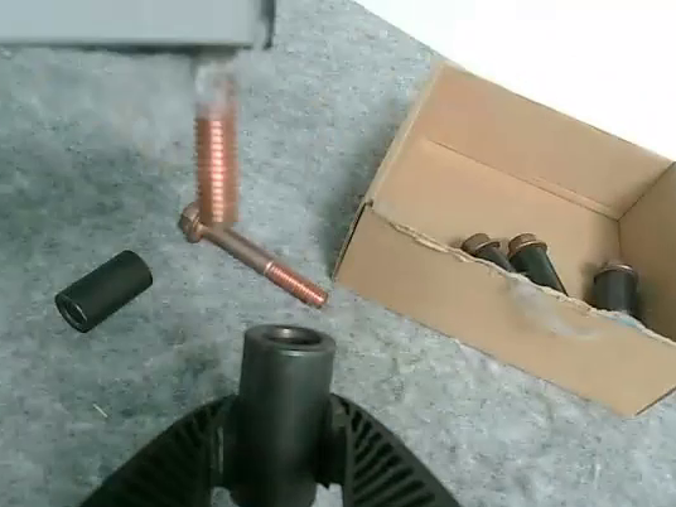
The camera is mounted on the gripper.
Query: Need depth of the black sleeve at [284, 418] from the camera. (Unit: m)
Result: about 0.111 meters
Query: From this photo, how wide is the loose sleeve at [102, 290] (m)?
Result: about 0.018 meters
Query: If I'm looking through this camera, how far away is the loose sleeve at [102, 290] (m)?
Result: about 0.216 meters
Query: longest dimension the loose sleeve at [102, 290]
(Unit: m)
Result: about 0.037 meters
